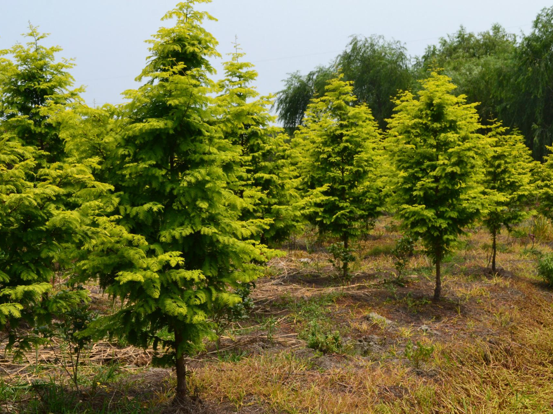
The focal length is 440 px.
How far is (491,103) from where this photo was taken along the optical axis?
25.4 m

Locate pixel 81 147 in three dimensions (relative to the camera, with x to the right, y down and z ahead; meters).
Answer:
(-1.90, -0.58, 4.38)

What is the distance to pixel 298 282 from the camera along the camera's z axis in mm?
10565

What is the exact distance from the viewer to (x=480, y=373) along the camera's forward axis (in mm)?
5485

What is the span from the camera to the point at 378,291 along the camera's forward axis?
31.4 ft

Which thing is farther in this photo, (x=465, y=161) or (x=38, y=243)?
(x=465, y=161)

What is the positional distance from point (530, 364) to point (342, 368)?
2.58m

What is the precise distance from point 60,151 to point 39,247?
4607 millimetres

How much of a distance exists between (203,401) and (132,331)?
1.18 metres

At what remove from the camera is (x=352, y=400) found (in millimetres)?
4896

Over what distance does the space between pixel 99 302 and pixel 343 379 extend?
5.04 m

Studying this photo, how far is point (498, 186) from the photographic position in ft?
36.3

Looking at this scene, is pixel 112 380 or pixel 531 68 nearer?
pixel 112 380

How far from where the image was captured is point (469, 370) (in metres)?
5.54

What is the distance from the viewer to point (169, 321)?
445cm

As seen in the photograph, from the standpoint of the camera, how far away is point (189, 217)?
4.40 m

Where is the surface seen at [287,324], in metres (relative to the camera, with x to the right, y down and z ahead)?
(0.19, 2.02, 7.64)

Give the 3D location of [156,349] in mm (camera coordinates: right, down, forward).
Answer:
(-1198, 1431, 4476)

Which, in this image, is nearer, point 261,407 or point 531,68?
point 261,407

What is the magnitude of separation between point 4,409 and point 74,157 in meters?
2.66

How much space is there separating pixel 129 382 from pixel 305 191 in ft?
22.6

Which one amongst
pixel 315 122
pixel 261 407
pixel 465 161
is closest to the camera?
pixel 261 407

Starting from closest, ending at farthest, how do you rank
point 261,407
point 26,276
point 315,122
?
point 26,276, point 261,407, point 315,122
